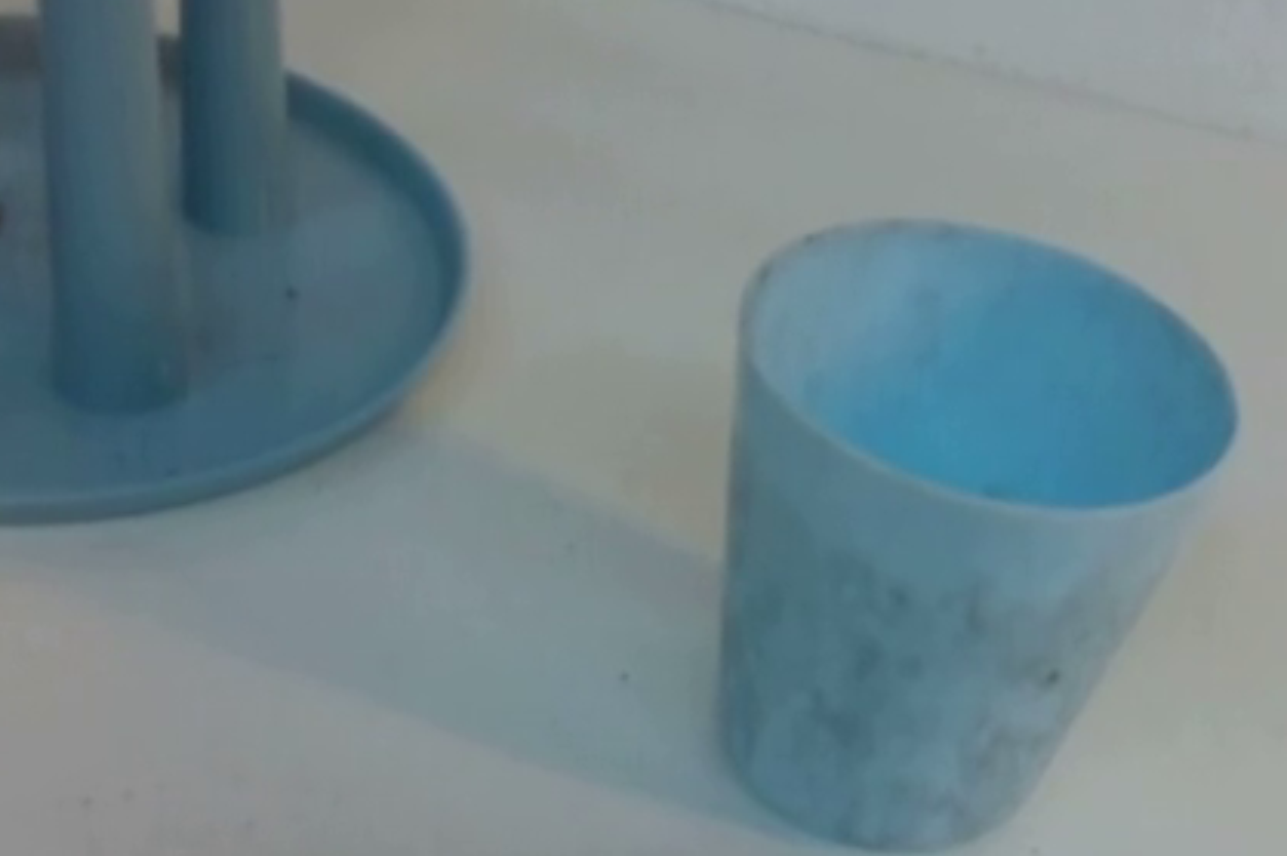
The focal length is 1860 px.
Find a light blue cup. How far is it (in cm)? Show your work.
Location: (986, 429)
Edges: (952, 845), (1000, 234)
Span in pixels = √((1000 − 952)² + (845 − 234)²) = 613 px
Physical span ≈ 10.6 cm
Distance = focal length × physical span / span in pixels = 1860 × 10.6 / 613 = 32.2 cm
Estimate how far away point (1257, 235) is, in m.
0.53
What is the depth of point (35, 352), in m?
0.38
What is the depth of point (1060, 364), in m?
0.32
